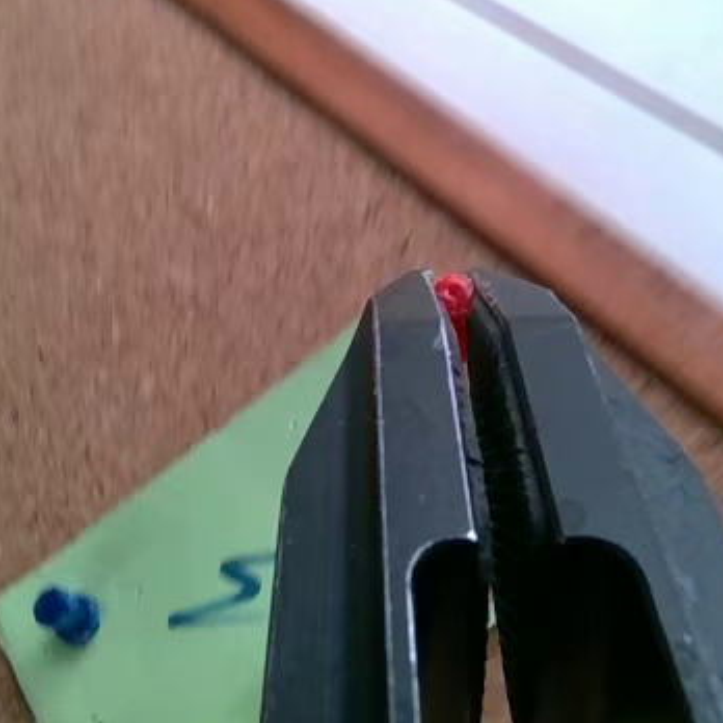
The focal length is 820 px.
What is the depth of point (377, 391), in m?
0.073
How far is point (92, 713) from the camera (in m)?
0.121
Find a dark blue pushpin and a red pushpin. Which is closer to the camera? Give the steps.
Dark blue pushpin: at (67, 613), depth ≈ 12.4 cm
Red pushpin: at (456, 287), depth ≈ 9.1 cm
Depths: 9.1 < 12.4
Closer to the camera: red pushpin
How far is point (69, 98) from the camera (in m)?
0.192
